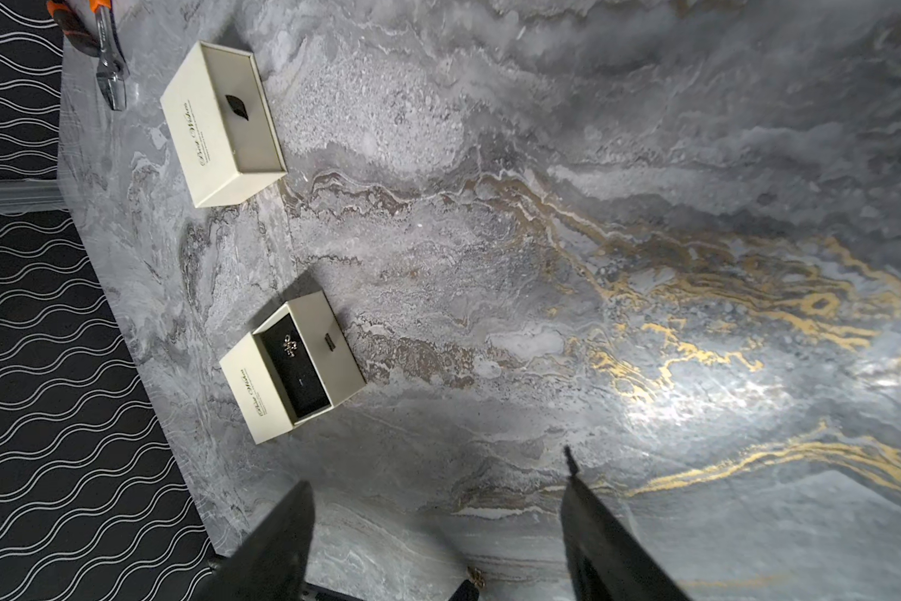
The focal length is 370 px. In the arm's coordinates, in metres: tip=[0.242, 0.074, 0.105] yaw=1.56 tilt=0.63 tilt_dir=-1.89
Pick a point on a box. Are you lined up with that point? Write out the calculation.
Box: at (212, 100)
Spot straight below the gripper: (564, 355)
Error right in the image ≈ -0.223 m
Error up in the image ≈ 0.120 m
Image right, in the arm's axes = (cos(yaw), sin(yaw)) = (cos(1.56), sin(1.56)) = (0.011, 1.000)
Image up, in the arm's axes = (-sin(yaw), cos(yaw)) = (-1.000, 0.011)
Move = error right * image right + error up * image up = -0.223 * (0.011, 1.000) + 0.120 * (-1.000, 0.011) = (-0.122, -0.222) m
Target = tip + move = (0.242, 0.074) + (-0.122, -0.222) = (0.120, -0.148) m
Distance to move = sqrt((-0.122)^2 + (-0.222)^2) = 0.253 m
Lined up (within 0.02 m)? 0.253 >= 0.02, so no
